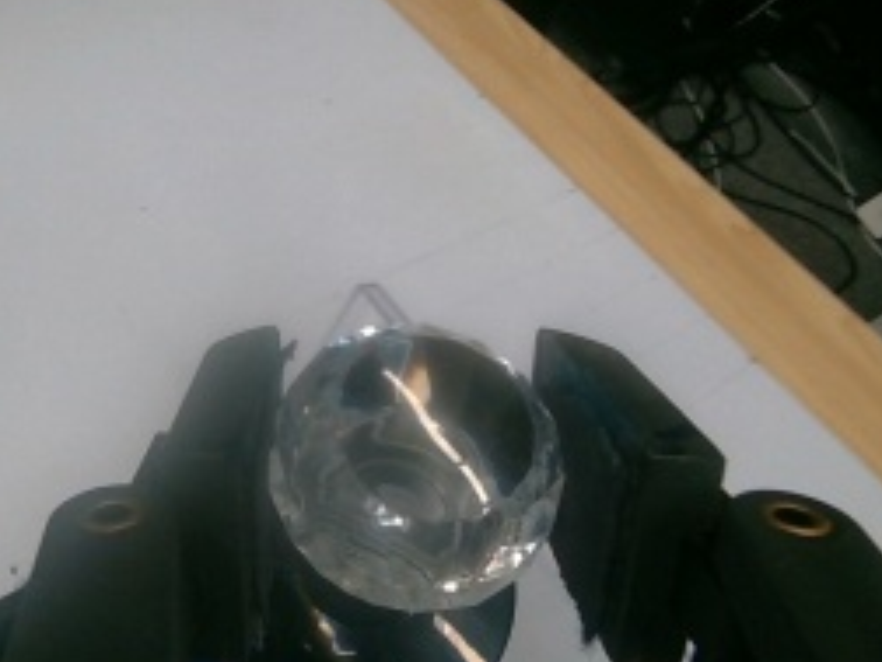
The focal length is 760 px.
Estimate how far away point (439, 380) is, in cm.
9.3
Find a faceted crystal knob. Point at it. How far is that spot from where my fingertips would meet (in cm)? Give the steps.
Where the fingertips would meet: pixel (405, 415), depth: about 11.2 cm
Faceted crystal knob: pixel (414, 467), depth: about 8.9 cm
Ahead = object depth - fingertip depth = 8.9 - 11.2 = -2.3 cm
Right of the fingertips: about -0.1 cm
Down from the fingertips: about 0.5 cm
Straight-line distance = sqrt(ahead^2 + right^2 + down^2) = sqrt((-2.3)^2 + (-0.1)^2 + 0.5^2) = 2.4 cm
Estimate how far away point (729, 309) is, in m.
0.382
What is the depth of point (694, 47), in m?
1.562
